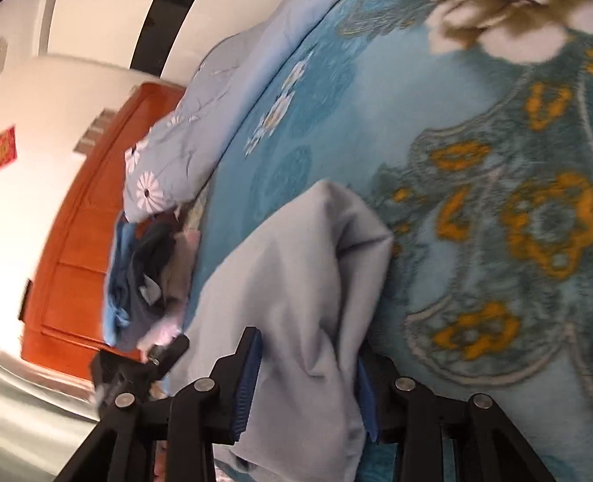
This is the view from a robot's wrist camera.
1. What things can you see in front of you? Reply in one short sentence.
I can see a grey cloth, a blue flowered bedspread, a pillow with daisies, a pile of clothes, a wooden headboard and my black gripper.
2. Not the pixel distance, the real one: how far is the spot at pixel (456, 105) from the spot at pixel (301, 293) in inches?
4.7
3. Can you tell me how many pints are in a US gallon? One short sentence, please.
There are eight pints in a US gallon.
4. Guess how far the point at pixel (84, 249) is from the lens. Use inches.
32.8
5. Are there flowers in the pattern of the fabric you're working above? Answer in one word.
Yes
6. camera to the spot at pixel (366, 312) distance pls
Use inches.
4.1
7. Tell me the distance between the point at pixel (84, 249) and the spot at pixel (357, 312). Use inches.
44.9
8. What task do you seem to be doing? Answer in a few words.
Picking up or folding grey fabric
